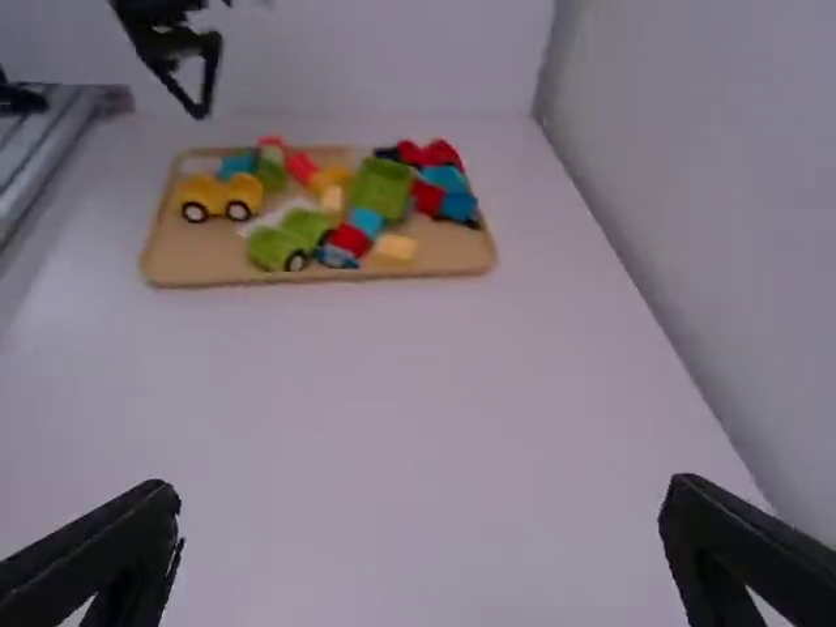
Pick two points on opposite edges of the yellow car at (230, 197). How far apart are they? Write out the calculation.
Actual size ≈ 9.5 cm
Opposite edges: (177, 199), (263, 196)
Size in the image = √((263 - 177)² + (199 - 196)²) = 86 px
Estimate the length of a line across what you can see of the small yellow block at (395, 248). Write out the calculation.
Actual size ≈ 4.4 cm
Opposite edges: (375, 244), (414, 252)
Size in the image = √((414 - 375)² + (252 - 244)²) = 40 px
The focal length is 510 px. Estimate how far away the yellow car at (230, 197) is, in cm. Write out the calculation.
Depth = focal length · actual size / size in the image = 510 · 9.5 / 86 = 56.3 cm
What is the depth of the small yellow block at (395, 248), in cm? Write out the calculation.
Depth = focal length · actual size / size in the image = 510 · 4.4 / 40 = 56.1 cm
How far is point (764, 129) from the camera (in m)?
0.421
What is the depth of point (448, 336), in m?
0.500
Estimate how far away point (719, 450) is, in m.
0.437
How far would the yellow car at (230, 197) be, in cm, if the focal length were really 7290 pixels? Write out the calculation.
Depth = focal length · actual size / size in the image = 7290 · 9.5 / 86 = 805.3 cm
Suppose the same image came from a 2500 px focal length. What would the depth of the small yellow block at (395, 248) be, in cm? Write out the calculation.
Depth = focal length · actual size / size in the image = 2500 · 4.4 / 40 = 275.0 cm
